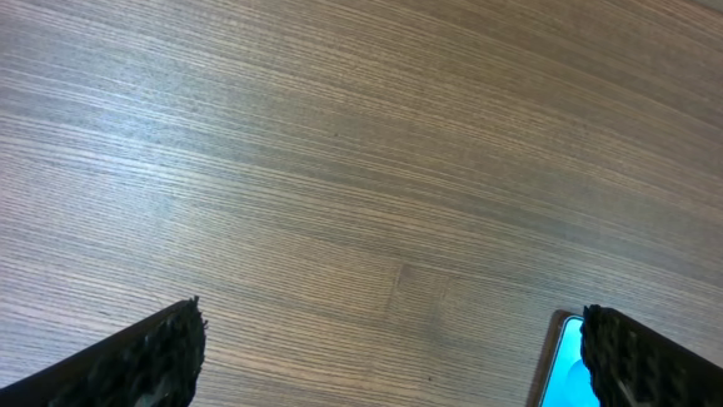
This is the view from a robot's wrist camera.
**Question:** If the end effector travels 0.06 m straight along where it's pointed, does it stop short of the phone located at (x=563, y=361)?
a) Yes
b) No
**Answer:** a

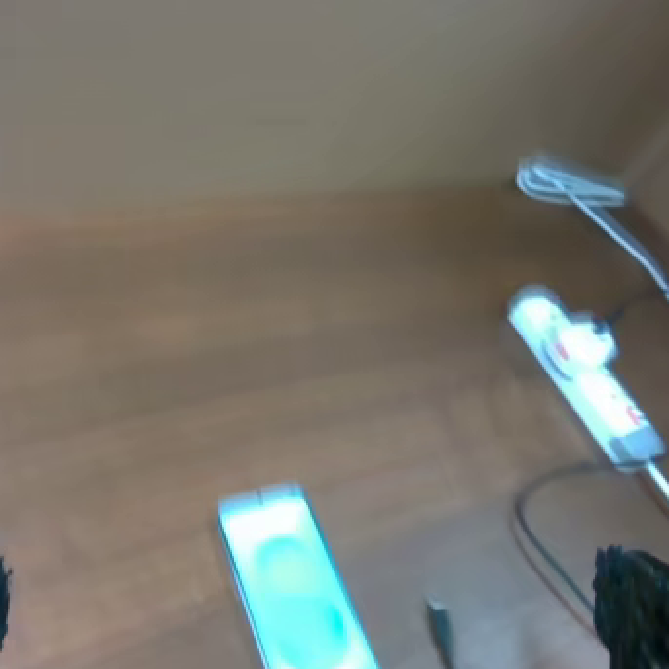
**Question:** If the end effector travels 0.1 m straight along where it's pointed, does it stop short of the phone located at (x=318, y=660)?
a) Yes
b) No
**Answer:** a

